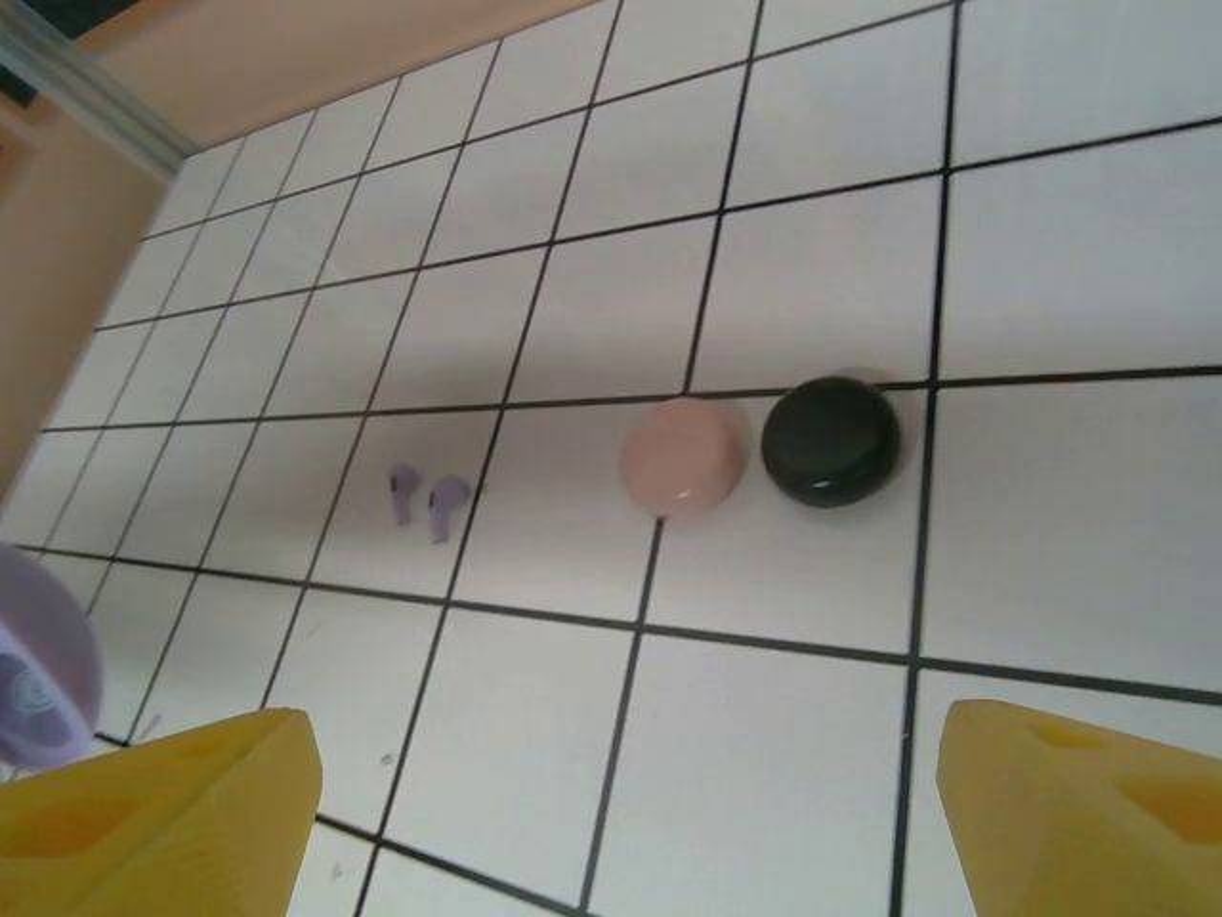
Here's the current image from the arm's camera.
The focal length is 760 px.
If a pointer landed on the lilac earbuds seen at (x=449, y=505) when it was meant for the pink disc, which direction would correct it, left or right?
[1] right [2] left
1

Leave the leftmost of the two items and take the other. Which one gets taken, the lilac earbuds seen at (x=449, y=505) or the pink disc?
[1] the lilac earbuds [2] the pink disc
2

